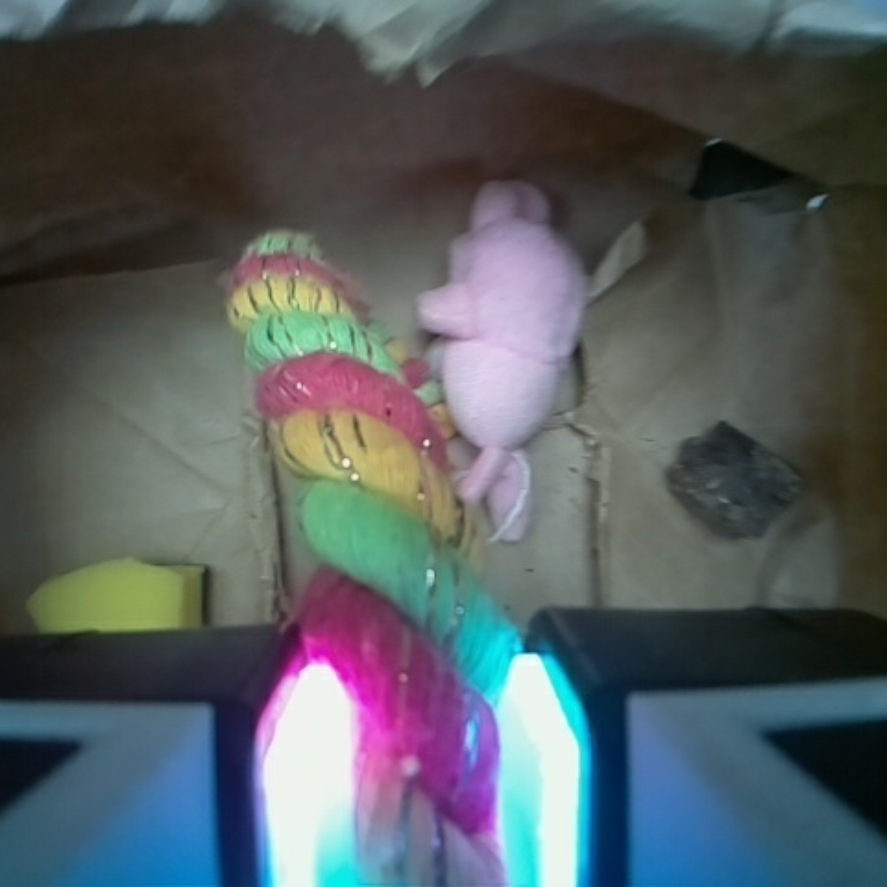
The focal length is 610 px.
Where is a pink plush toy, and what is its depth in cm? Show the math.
Pixel: (505, 333)
Endpoints: (433, 340), (562, 375)
Span in the image = √((562 - 433)² + (375 - 340)²) = 134 px
Actual span ≈ 3.9 cm
Depth = focal length · actual span / span in the image = 610 · 3.9 / 134 = 17.8 cm
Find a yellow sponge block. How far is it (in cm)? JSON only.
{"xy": [119, 595], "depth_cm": 17.9}
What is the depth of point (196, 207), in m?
0.175
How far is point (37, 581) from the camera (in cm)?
18.4
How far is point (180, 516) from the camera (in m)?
0.187
